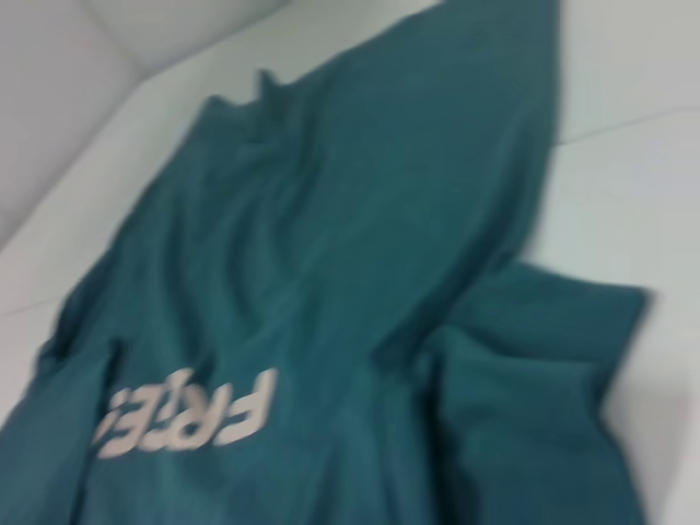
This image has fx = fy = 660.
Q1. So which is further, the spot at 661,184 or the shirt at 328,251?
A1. The shirt at 328,251 is farther.

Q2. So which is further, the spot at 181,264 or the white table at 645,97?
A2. The spot at 181,264 is farther.

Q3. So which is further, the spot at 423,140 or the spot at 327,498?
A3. The spot at 423,140 is farther.

